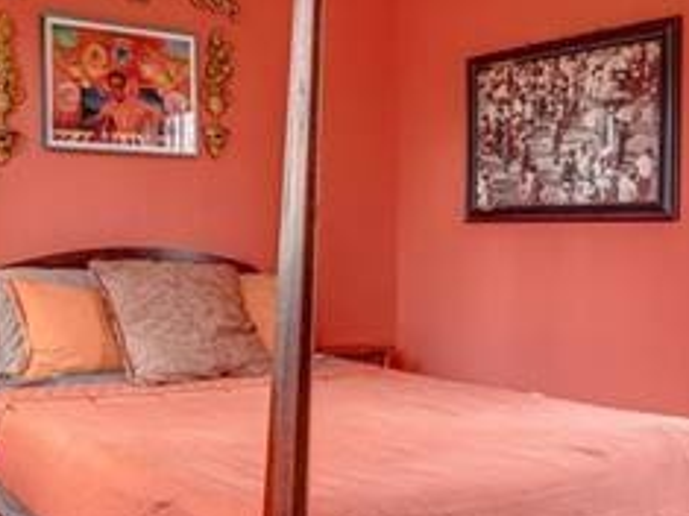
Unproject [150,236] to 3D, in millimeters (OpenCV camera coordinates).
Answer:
(-781, -91, 3743)

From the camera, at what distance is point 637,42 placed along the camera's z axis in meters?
3.48

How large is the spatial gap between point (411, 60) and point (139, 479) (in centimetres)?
297

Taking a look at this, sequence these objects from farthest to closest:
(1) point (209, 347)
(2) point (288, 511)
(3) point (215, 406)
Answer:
(1) point (209, 347)
(3) point (215, 406)
(2) point (288, 511)

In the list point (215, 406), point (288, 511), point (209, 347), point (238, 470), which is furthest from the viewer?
point (209, 347)

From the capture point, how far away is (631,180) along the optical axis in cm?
352

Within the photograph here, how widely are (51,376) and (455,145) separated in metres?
2.10

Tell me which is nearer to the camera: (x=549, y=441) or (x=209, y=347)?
(x=549, y=441)

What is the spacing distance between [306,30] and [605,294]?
2417 mm

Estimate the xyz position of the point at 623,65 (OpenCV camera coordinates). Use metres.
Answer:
(1.02, -0.71, 3.53)

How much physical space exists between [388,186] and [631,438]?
7.88 ft

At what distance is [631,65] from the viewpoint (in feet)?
11.5

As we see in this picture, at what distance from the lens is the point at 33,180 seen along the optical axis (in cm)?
344

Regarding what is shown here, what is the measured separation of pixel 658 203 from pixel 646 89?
1.37 ft

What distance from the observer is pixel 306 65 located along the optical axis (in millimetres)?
1498

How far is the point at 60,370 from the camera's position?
302 cm

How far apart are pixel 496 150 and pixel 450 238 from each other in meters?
0.49

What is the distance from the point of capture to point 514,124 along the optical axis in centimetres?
393

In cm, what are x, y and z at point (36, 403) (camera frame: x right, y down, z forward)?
(-88, 41, 265)

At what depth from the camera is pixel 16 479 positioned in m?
2.45

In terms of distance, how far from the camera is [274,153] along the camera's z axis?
4.07 meters

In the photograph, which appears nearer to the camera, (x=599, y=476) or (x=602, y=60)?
(x=599, y=476)

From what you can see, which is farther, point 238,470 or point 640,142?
point 640,142
